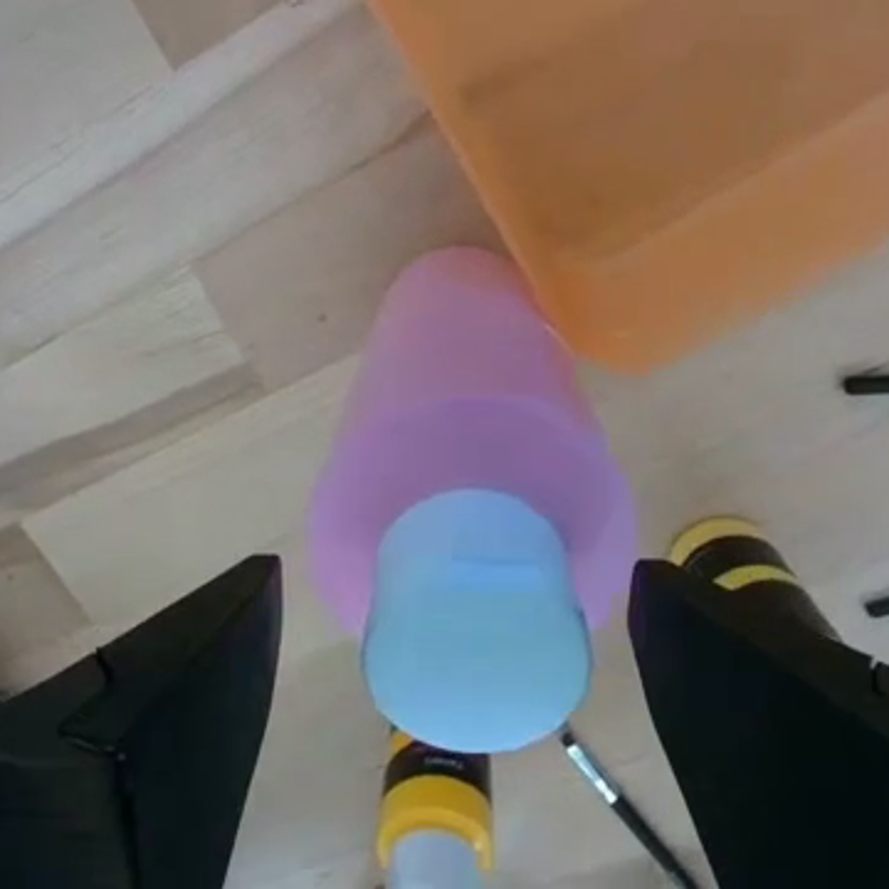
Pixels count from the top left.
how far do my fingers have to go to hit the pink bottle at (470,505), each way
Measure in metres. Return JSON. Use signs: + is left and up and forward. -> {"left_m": -0.002, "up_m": 0.014, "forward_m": -0.001}
